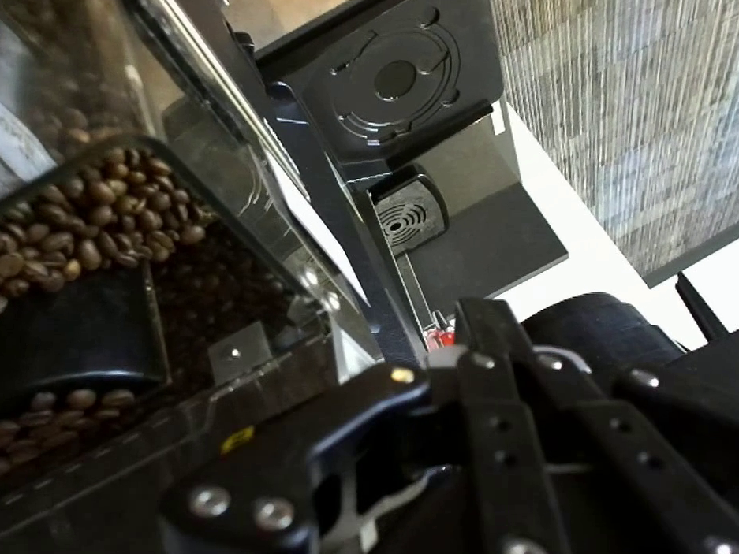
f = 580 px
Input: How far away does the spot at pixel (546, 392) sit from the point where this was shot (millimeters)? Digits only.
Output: 115
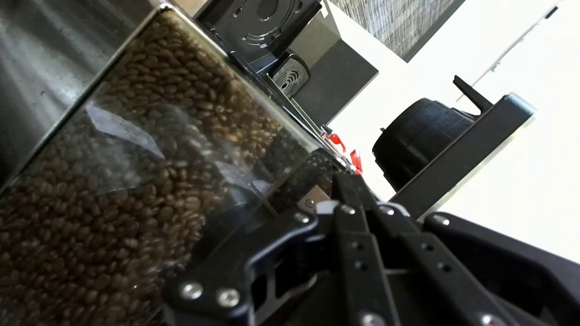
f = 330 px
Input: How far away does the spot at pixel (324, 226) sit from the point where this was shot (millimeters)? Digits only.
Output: 125
